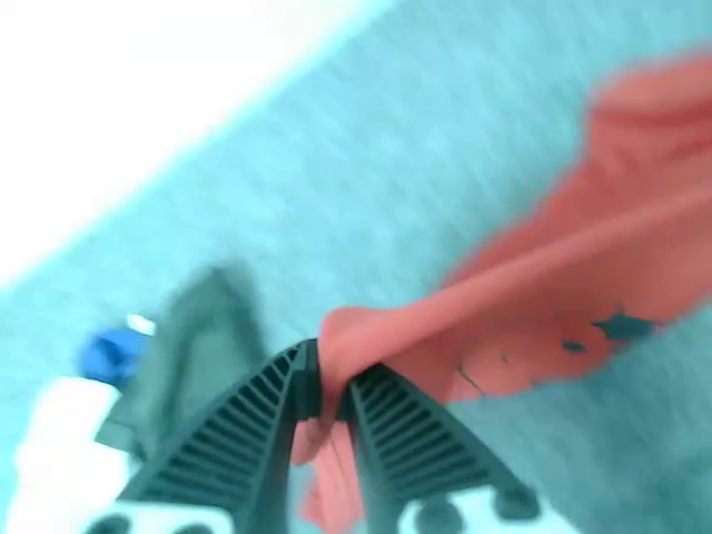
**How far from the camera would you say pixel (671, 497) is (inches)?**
11.0 inches

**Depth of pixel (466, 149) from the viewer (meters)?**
0.399 meters

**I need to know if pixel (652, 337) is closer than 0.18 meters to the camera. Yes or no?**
no

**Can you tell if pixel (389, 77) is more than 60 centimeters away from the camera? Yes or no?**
no

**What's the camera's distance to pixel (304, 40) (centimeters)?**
47.1 centimeters

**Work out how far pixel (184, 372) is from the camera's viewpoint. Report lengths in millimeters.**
372 millimeters

